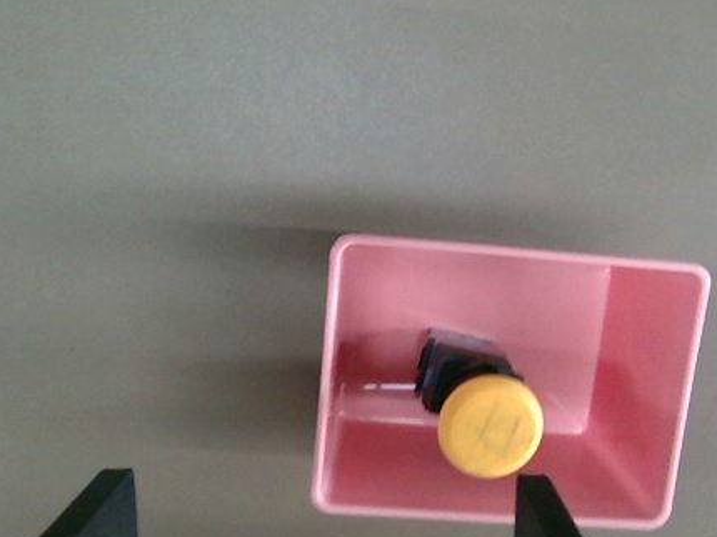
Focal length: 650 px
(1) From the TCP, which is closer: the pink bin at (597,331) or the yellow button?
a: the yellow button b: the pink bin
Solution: a
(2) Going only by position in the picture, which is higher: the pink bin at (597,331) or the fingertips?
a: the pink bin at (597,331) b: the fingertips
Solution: a
